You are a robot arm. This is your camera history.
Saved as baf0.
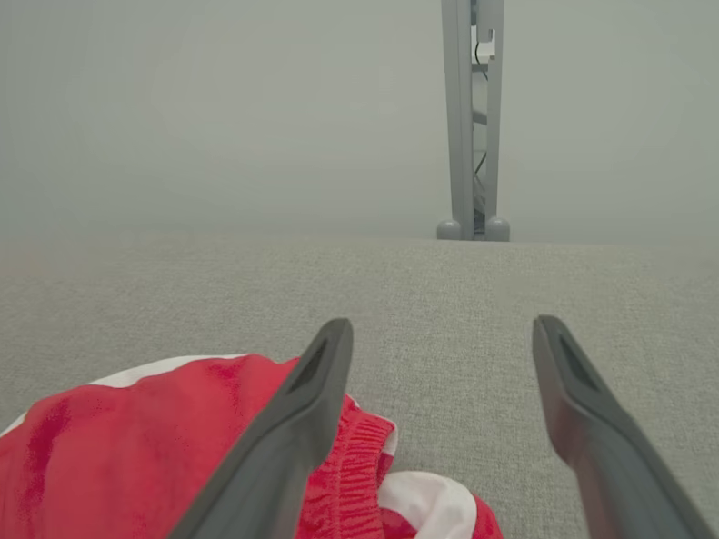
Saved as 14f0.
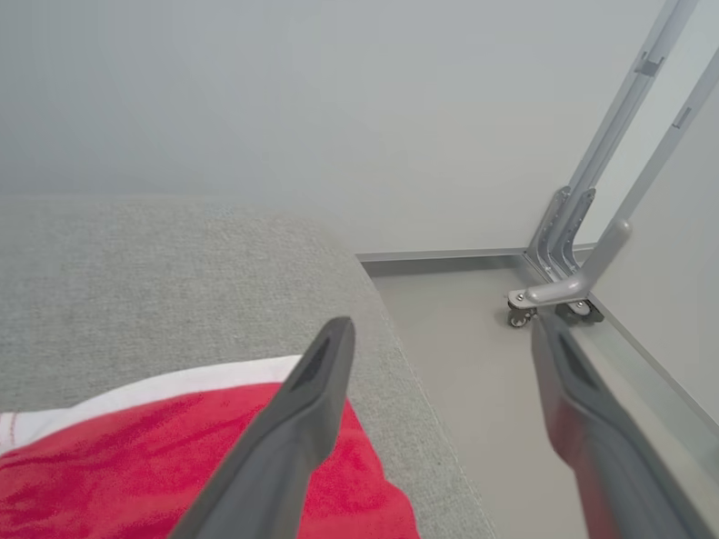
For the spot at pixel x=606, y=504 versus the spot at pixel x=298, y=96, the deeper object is the spot at pixel x=298, y=96.
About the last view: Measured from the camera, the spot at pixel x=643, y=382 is 803 millimetres away.
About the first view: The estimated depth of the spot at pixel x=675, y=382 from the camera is 232 millimetres.
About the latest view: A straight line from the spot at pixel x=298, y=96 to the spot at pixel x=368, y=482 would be 516 millimetres long.
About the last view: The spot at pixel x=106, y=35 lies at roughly 507 millimetres from the camera.
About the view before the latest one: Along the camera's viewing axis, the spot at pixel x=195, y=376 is 243 millimetres out.
